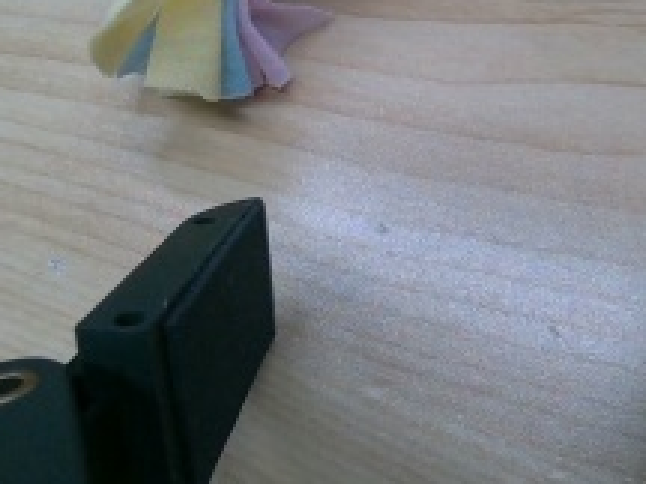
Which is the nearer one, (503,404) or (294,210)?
(503,404)

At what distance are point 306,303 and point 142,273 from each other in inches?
1.58

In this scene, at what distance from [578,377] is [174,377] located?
0.061m

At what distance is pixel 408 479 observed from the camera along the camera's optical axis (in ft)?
0.306

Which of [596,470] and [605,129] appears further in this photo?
[605,129]

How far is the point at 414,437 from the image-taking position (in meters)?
0.096

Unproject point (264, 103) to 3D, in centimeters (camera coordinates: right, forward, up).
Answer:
(-1.1, 12.9, 2.7)

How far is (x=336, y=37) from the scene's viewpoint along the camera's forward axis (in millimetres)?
134

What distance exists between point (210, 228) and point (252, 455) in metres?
0.037

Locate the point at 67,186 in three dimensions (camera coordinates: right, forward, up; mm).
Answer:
(-45, 126, 10)

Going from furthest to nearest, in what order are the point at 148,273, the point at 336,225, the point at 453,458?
the point at 336,225
the point at 453,458
the point at 148,273

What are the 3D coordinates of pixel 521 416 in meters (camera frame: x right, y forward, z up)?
(0.030, 0.094, -0.026)

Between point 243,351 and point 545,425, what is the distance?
0.150 feet

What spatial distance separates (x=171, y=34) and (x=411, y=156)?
4.6cm

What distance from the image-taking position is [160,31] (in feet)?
0.382

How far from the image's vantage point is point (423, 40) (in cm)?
13.0

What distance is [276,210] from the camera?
0.118 m

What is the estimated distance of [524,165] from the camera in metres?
0.113

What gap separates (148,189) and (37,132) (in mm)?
27

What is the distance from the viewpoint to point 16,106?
0.449 ft

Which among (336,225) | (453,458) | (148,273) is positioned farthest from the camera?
(336,225)

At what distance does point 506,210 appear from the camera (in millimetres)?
110

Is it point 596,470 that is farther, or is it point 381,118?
point 381,118
